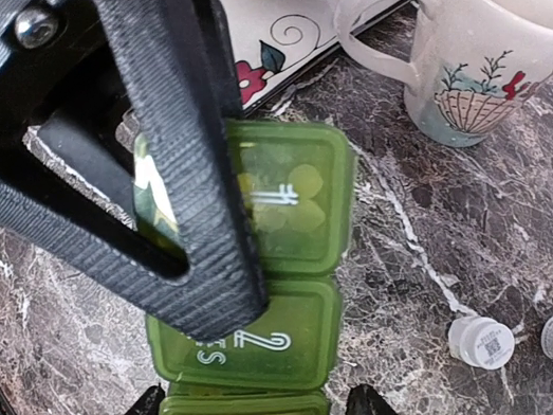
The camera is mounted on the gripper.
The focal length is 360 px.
Along the viewing direction, how far away is the point at (332,399)? Tell me briefly. Close to 0.209 m.
Along the viewing direction, how far away is the point at (235,303)? Tell me briefly. Close to 0.062 m.
Along the viewing direction, how far away is the point at (254,86)? Tell me briefly. Close to 0.255 m.
Along the viewing direction, how far away is the point at (206,370)? Tell me briefly. Close to 0.073 m.
Along the viewing direction, how far away is the point at (395,131)? Tell me briefly. Close to 0.248 m.
